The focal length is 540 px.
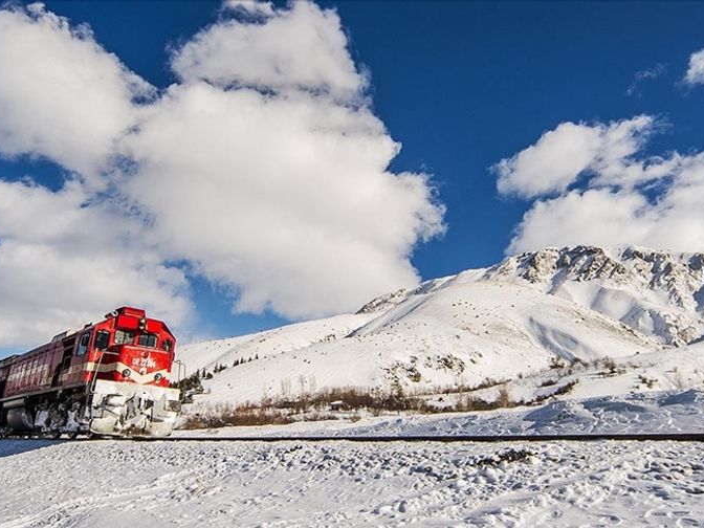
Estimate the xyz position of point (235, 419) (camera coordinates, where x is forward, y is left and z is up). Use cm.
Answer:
(2948, 647, -863)

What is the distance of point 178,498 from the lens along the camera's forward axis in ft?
25.5

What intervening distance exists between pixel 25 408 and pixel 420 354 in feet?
150

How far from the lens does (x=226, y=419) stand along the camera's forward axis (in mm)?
30085

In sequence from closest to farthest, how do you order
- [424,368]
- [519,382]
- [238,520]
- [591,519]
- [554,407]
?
[591,519] < [238,520] < [554,407] < [519,382] < [424,368]

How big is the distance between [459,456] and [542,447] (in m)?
1.14

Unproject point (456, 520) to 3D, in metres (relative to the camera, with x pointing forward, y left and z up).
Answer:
(5.29, -1.02, -2.52)

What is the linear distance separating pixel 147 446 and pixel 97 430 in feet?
14.6

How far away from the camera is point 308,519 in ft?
19.6

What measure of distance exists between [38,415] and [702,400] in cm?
2198

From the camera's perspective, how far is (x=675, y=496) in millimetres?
5153

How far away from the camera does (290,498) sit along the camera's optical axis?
6.97 metres

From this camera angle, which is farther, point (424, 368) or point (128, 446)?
point (424, 368)

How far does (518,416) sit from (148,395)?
11.6 m

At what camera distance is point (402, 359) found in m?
58.7

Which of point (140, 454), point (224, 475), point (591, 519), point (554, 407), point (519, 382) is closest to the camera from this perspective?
point (591, 519)

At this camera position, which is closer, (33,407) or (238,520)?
(238,520)

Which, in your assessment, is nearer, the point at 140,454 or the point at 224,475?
the point at 224,475

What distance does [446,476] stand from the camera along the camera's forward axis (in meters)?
6.71

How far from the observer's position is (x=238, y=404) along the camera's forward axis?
4022cm

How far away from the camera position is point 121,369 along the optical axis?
17632 millimetres

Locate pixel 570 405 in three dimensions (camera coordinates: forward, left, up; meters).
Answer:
(14.55, -5.86, -3.83)

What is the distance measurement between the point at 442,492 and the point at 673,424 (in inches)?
290
